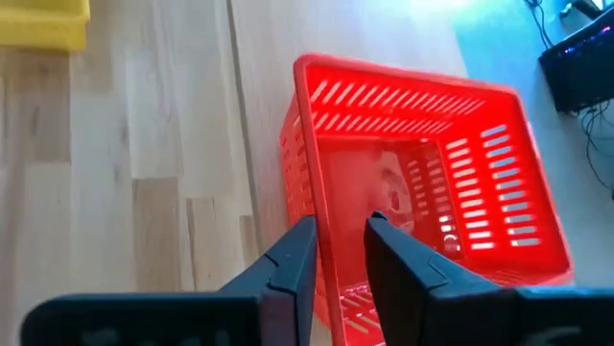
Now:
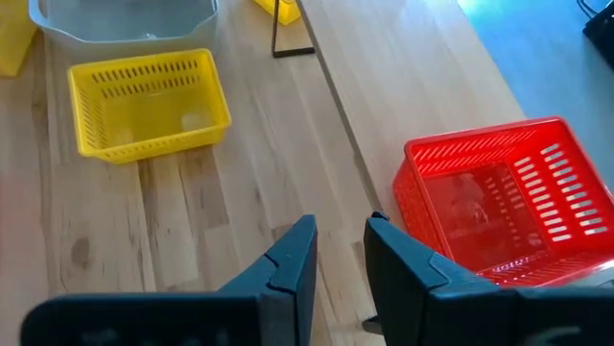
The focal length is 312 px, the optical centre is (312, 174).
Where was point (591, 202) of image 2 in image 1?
[528, 205]
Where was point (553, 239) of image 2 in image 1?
[472, 247]
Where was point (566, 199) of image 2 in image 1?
[499, 198]
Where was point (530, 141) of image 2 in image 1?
[471, 117]
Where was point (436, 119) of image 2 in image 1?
hidden
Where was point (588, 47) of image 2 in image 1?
[540, 78]
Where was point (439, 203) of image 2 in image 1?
[342, 177]
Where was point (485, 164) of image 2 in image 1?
[412, 140]
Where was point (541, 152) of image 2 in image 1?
[482, 134]
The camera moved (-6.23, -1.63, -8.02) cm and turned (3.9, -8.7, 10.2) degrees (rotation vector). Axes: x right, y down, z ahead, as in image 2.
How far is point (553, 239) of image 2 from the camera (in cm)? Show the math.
Same point in image 1: (472, 247)
Lens distortion: small
Without the rotation = (472, 247) rotated by (-3.9, 8.7, -10.2) degrees = (555, 241)
Parallax in x = 555 - 553 = 2 px, too small to triangulate
Depth by eye ≈ 26.4 cm
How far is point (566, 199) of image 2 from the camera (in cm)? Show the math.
Same point in image 1: (499, 198)
Lens distortion: small
Without the rotation = (499, 198) rotated by (-3.9, 8.7, -10.2) degrees = (575, 181)
Parallax in y = 181 - 199 = -18 px
Pixels from centre = 181 - 174 = 7 px
Depth = (focal length × move down - pixels from centre × move ahead) / parallax = (312 × (-1.63) - 7 × (-8.02)) / (-18) = (-508.56 - (-56.14)) / (-18) = -452.42 / (-18) = 25.1 cm
